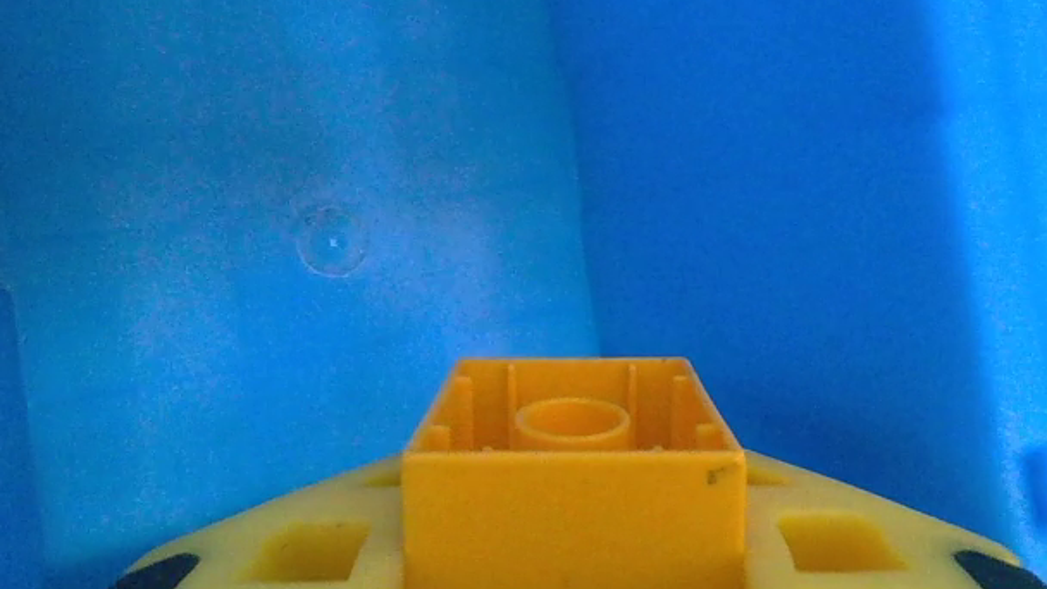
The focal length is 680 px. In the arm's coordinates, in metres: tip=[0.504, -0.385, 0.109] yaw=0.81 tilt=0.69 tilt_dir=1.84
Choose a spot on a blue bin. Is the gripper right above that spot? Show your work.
Blue bin: pixel (376, 100)
Going straight down, the gripper lands at: (446, 416)
Gap right in the image ≈ -0.019 m
Gap up in the image ≈ 0.075 m
Image right, in the arm's axes = (cos(yaw), sin(yaw)) = (cos(0.81), sin(0.81)) = (0.689, 0.724)
Image up, in the arm's axes = (-sin(yaw), cos(yaw)) = (-0.724, 0.689)
Move = gap right * image right + gap up * image up = -0.019 * (0.689, 0.724) + 0.075 * (-0.724, 0.689) = (-0.067, 0.038) m
New position = tip + move = (0.504, -0.385) + (-0.067, 0.038) = (0.437, -0.347) m
Distance to move = sqrt((-0.067)^2 + 0.038^2) = 0.077 m
Lined up (within 0.02 m)? 0.077 >= 0.02, so no
